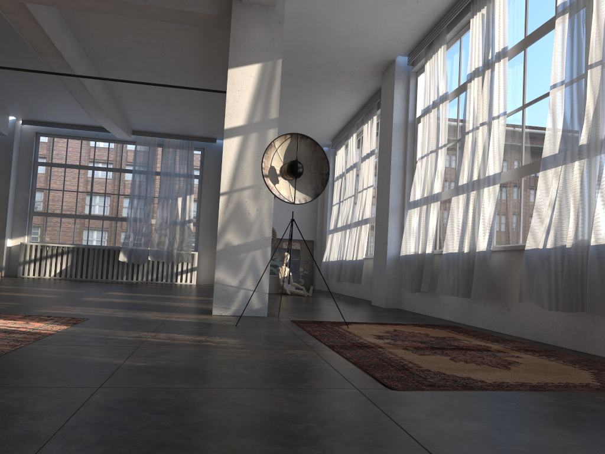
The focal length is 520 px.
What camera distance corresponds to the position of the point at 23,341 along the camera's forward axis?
10.5 feet

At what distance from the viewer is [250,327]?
4.61 meters

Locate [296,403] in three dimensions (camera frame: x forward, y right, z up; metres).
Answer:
(2.06, -0.11, -0.65)

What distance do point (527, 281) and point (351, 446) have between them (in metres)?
3.29

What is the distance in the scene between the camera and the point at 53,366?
253cm

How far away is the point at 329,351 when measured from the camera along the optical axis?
345 centimetres

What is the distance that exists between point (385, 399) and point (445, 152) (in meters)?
5.15

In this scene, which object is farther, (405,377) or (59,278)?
(59,278)

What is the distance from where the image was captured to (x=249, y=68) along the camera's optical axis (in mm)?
5807

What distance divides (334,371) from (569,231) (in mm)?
2302

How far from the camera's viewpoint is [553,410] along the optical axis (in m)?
2.16

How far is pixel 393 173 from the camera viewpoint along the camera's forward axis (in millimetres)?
8289

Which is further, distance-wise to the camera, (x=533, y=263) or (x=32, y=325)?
(x=533, y=263)

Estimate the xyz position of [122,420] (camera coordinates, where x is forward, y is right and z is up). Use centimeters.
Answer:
(173, -67, -60)

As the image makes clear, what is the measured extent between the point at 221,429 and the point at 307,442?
11.5 inches

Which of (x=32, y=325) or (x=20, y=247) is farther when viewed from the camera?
(x=20, y=247)

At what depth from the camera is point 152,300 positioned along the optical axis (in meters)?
7.35

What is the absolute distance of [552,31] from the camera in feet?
16.1

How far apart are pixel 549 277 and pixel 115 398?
133 inches

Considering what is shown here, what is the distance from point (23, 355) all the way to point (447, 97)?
5.82 m

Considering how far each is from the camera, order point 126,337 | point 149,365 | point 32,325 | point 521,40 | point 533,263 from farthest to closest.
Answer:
point 521,40 → point 533,263 → point 32,325 → point 126,337 → point 149,365

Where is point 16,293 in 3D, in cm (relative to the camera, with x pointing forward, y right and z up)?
(727, -428, -76)

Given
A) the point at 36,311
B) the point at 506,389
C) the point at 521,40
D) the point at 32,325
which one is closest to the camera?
the point at 506,389
